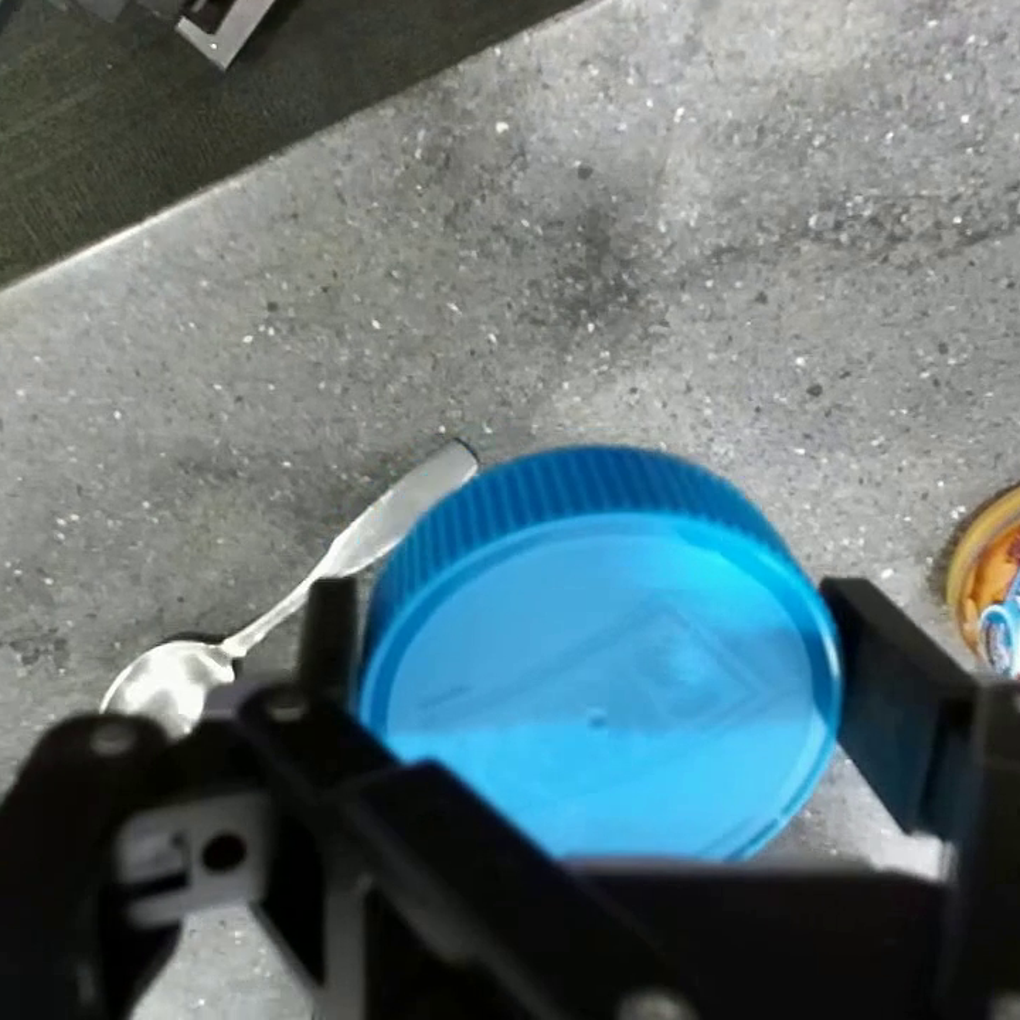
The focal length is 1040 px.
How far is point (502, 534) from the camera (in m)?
0.138
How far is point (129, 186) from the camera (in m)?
1.265
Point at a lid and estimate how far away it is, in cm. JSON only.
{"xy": [604, 679], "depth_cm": 14.4}
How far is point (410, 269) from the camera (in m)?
0.306
